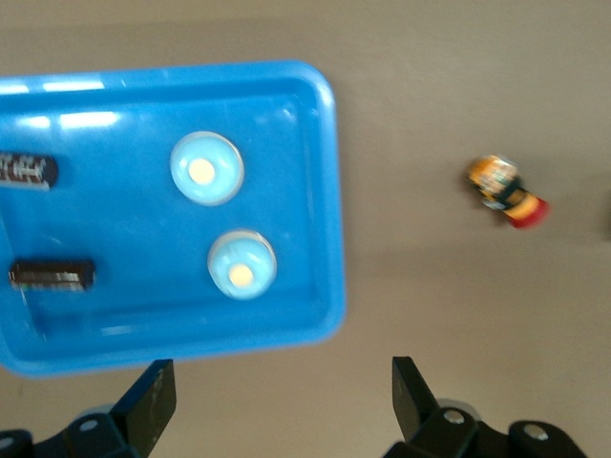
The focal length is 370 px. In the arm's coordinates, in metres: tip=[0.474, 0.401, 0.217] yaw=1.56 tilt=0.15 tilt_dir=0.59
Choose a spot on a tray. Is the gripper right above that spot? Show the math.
Tray: at (115, 210)
Where the gripper would land: (276, 239)
Gap right in the image ≈ -0.151 m
Gap up in the image ≈ 0.035 m
Image right, in the arm's axes = (cos(yaw), sin(yaw)) = (cos(1.56), sin(1.56)) = (0.011, 1.000)
Image up, in the arm's axes = (-sin(yaw), cos(yaw)) = (-1.000, 0.011)
Move = gap right · image right + gap up · image up = -0.151 · (0.011, 1.000) + 0.035 · (-1.000, 0.011) = (-0.037, -0.151) m
Target = tip + move = (0.474, 0.401) + (-0.037, -0.151) = (0.437, 0.250) m
Length of the move = √((-0.037)² + (-0.151)²) = 0.155 m
Lined up (within 0.02 m)? 0.155 ≥ 0.02, so no
